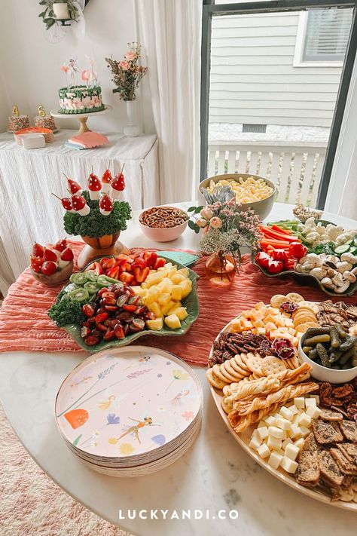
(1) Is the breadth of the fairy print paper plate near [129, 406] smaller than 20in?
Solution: Yes.
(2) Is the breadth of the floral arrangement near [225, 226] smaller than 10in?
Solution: Yes.
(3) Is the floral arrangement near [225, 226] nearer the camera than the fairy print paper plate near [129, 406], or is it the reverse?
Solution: The fairy print paper plate.
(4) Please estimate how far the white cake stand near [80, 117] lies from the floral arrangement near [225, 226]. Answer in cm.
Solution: 120.9cm.
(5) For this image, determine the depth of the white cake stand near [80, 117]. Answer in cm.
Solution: 216.6cm.
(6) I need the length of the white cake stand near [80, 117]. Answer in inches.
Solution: 10.7in.
